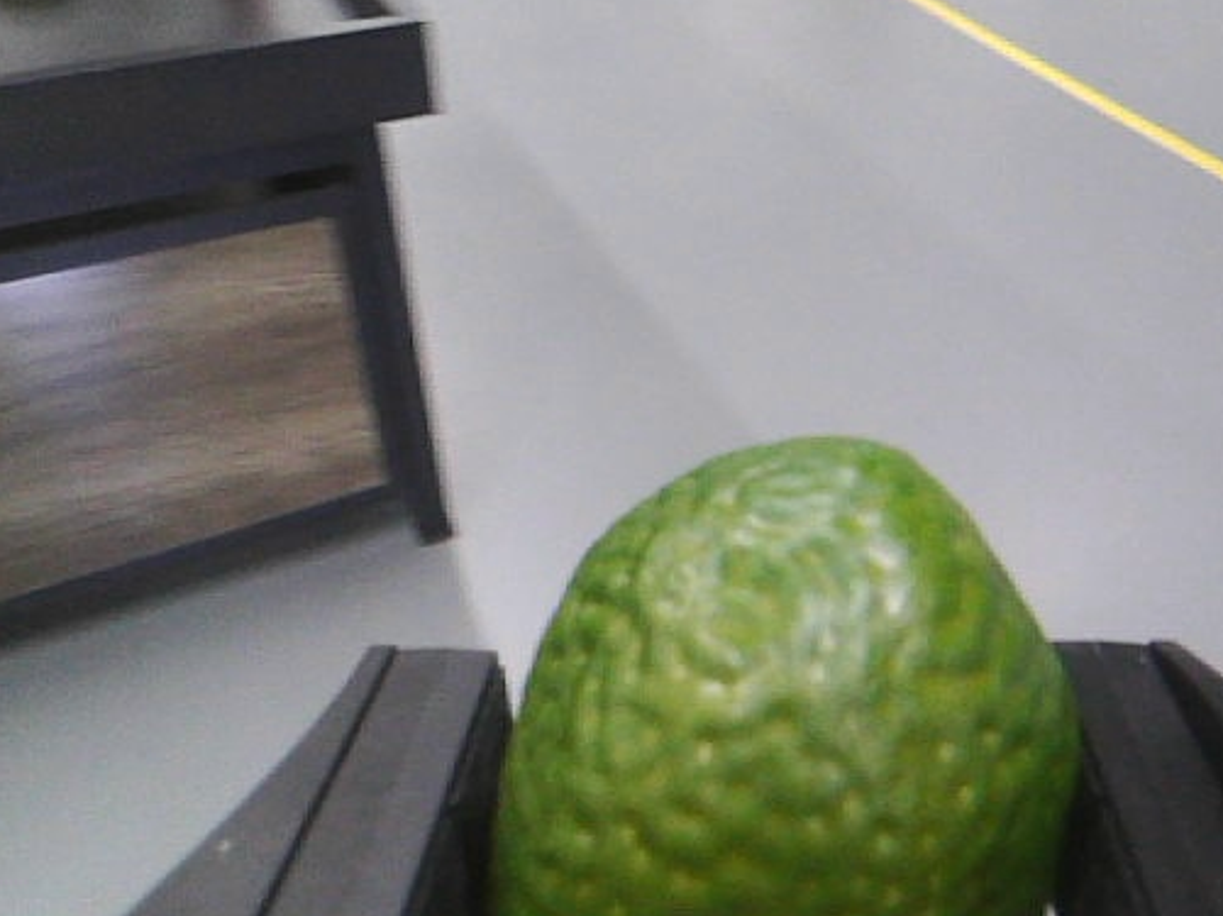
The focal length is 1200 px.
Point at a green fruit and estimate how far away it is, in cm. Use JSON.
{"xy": [789, 765], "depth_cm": 9.6}
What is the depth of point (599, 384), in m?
1.925
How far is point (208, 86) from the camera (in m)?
1.107
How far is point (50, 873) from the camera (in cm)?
122.6
